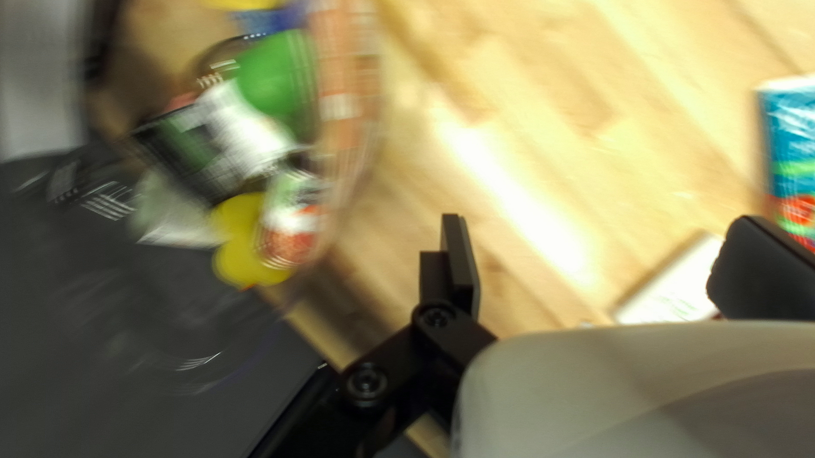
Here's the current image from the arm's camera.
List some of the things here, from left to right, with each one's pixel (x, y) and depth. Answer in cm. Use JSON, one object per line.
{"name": "yellow plastic object", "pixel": [237, 262], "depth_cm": 41.9}
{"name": "green ball", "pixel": [276, 76], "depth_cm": 32.7}
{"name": "white and red can", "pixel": [292, 212], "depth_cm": 32.4}
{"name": "white card", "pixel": [678, 293], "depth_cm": 40.2}
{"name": "blue snack package", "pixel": [787, 105], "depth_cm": 33.3}

